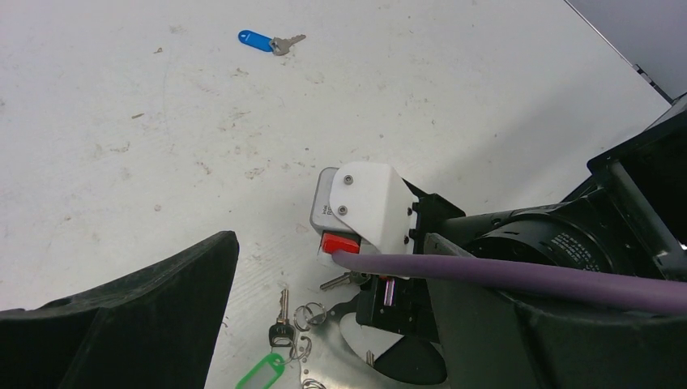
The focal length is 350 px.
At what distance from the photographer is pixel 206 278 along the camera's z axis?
11.5cm

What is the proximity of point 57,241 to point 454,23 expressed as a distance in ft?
1.880

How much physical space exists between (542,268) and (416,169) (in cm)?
34.7

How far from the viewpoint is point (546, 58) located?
0.547 m

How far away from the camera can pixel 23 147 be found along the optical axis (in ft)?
1.108

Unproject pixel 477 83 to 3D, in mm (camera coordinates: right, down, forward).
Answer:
(193, -163, 495)

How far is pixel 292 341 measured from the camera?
324 mm

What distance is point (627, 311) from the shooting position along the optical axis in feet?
0.232

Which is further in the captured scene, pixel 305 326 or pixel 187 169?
pixel 187 169

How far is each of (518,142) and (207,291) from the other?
0.465 metres

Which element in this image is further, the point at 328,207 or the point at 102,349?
the point at 328,207

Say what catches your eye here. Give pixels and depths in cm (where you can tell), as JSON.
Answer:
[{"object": "blue-tagged key", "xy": [267, 40], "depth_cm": 44.6}, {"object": "green-tagged key", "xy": [260, 374]}]

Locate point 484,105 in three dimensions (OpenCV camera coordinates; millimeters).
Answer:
(197, -128, 482)

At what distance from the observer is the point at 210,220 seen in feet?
1.147

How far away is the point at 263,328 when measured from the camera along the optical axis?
0.323 m

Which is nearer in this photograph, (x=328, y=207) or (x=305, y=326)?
(x=328, y=207)

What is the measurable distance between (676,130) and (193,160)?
371mm

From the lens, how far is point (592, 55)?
22.61 inches
